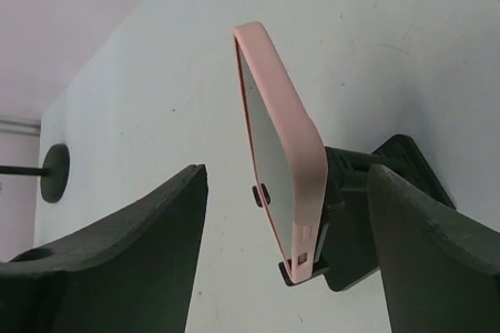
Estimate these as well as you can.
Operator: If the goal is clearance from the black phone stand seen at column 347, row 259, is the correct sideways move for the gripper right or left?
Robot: Left.
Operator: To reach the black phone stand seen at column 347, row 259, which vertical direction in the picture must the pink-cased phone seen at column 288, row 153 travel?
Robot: Down.
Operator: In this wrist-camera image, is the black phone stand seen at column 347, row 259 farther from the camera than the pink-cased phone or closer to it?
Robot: Farther.
